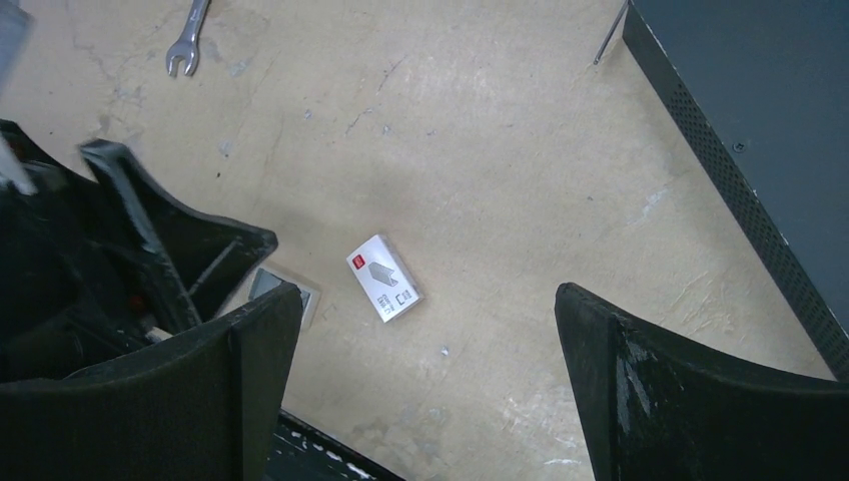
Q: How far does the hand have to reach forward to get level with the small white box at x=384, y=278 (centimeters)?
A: It's 8.9 centimeters.
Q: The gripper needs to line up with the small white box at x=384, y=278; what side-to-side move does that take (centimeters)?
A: My estimate is 3.1 centimeters to the left.
